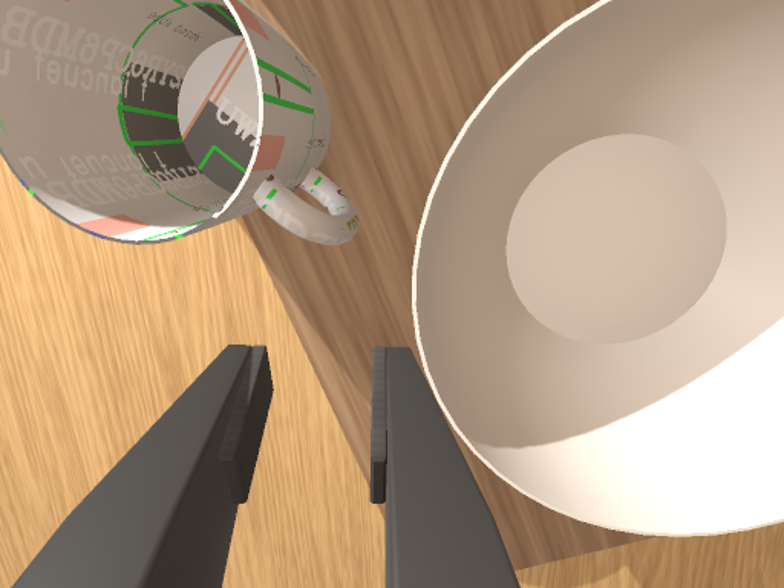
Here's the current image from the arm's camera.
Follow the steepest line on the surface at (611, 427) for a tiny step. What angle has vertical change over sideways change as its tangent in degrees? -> approx. 59 degrees
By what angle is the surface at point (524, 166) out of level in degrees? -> approx. 46 degrees
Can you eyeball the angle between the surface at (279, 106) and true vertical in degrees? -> approx. 0 degrees
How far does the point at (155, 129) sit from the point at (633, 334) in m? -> approx. 0.232m
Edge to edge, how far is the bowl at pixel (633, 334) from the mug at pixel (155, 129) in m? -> approx. 0.024m
